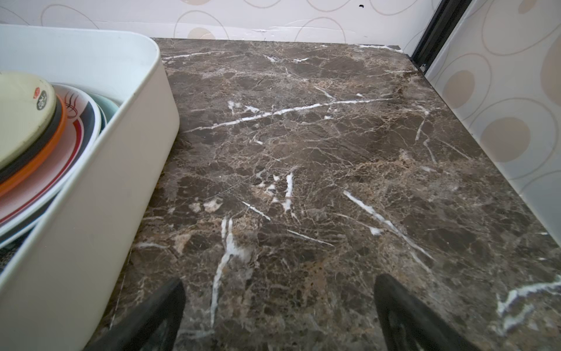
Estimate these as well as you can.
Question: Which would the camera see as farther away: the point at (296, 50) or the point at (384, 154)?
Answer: the point at (296, 50)

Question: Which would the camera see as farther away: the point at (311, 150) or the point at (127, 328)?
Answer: the point at (311, 150)

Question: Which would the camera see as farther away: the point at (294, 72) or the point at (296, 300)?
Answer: the point at (294, 72)

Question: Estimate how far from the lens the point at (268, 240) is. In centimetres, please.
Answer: 16.1cm

